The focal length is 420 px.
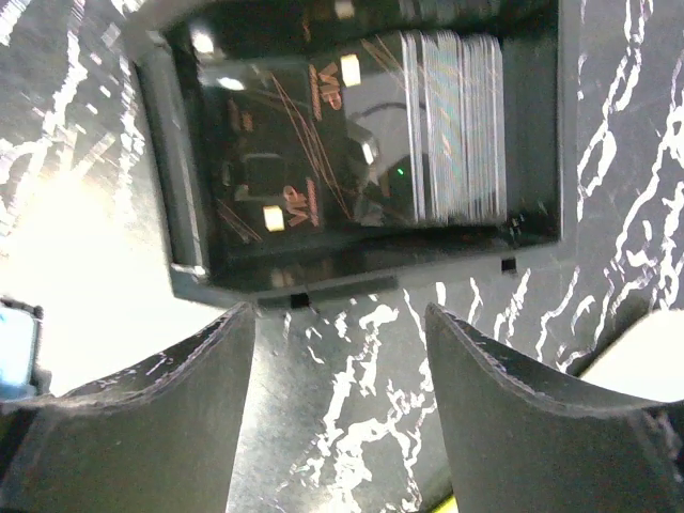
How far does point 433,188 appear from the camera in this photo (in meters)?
0.205

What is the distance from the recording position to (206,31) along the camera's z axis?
17.0cm

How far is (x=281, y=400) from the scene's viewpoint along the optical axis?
9.95 inches

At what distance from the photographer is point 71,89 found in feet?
0.652

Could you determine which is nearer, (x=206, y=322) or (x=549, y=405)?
(x=549, y=405)

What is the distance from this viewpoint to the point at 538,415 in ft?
0.210

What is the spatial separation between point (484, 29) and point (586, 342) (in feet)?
0.717

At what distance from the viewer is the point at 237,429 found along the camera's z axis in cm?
12.3

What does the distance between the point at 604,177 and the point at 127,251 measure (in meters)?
0.291

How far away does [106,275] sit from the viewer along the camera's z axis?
0.218 meters

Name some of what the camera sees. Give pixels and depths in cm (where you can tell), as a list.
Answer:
- black box (171,160): 18.1 cm
- stacked credit cards (460,118)

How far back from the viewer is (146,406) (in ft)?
0.222

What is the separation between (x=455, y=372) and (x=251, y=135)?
0.165 meters

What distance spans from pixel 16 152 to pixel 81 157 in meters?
0.028

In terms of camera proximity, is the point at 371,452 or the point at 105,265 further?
the point at 371,452

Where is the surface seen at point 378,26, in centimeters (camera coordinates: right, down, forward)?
(1.5, -10.7, 18.9)

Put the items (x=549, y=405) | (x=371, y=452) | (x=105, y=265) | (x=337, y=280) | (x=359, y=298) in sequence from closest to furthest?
(x=549, y=405) < (x=337, y=280) < (x=105, y=265) < (x=359, y=298) < (x=371, y=452)

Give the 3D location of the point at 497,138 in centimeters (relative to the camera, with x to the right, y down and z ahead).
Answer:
(7.5, -6.1, 20.7)
